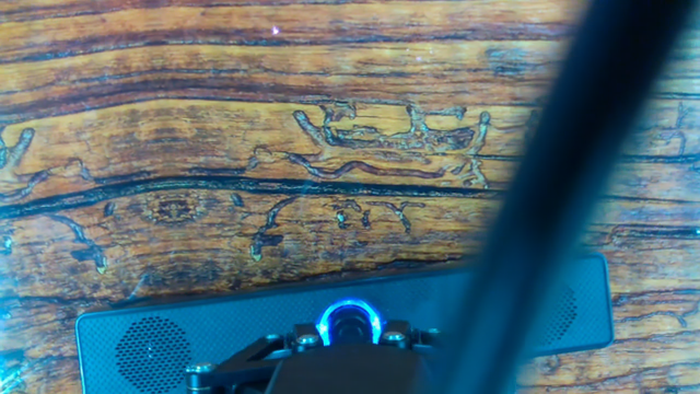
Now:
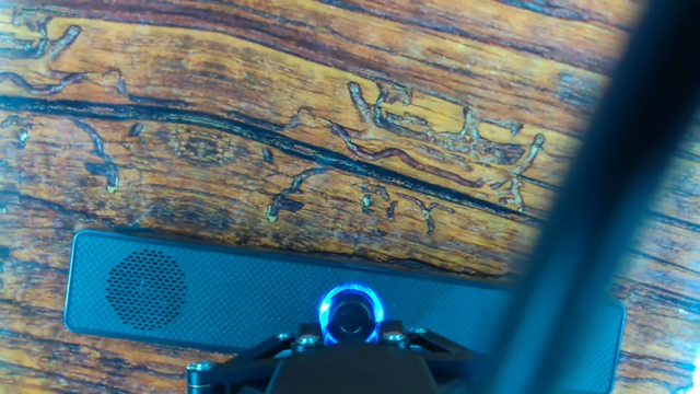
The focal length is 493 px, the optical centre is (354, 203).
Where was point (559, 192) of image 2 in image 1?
[518, 161]
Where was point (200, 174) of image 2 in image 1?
[179, 234]
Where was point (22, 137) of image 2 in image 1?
[7, 244]
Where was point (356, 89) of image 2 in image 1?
[302, 116]
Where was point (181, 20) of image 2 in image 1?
[122, 97]
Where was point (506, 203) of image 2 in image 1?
[471, 183]
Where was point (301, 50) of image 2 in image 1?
[241, 95]
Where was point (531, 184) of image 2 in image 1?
[489, 160]
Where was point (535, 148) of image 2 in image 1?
[483, 126]
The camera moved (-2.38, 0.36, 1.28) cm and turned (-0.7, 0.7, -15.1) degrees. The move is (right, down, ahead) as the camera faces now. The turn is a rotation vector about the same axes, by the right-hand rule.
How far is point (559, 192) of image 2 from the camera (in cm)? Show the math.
In image 1: (518, 161)
Lens distortion: small
Without the rotation = (518, 161) rotated by (0.7, -0.7, 15.1) degrees = (518, 198)
Shift in x = 518 − 559 = -41 px
Pixels from centre = 518 − 354 = 164 px
Depth = (focal length × move right − pixels from centre × move ahead) ÷ shift = (493 × (-2.38) − 164 × 1.28) ÷ (-41) = (-1173.34 − 209.92) ÷ (-41) = -1383.26 ÷ (-41) = 33.7 cm
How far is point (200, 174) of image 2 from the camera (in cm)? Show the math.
In image 1: (179, 234)
Lens distortion: small
Without the rotation = (179, 234) rotated by (0.7, -0.7, 15.1) degrees = (171, 181)
Shift in x = 171 − 200 = -29 px
Pixels from centre = 171 − 354 = -183 px
Depth = (focal length × move right − pixels from centre × move ahead) ÷ shift = (493 × (-2.38) − (-183) × 1.28) ÷ (-29) = (-1173.34 − (-234.24)) ÷ (-29) = -939.1 ÷ (-29) = 32.4 cm
